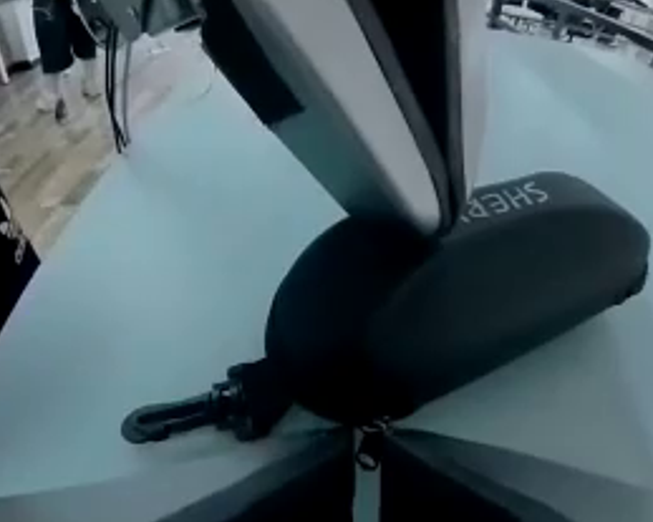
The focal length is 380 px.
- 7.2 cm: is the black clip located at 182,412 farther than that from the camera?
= yes
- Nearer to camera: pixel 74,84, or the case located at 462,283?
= case located at 462,283
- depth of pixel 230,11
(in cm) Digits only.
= 8.9
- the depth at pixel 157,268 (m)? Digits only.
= 0.172
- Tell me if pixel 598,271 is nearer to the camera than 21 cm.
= yes
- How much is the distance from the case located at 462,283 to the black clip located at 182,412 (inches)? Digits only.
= 4.0
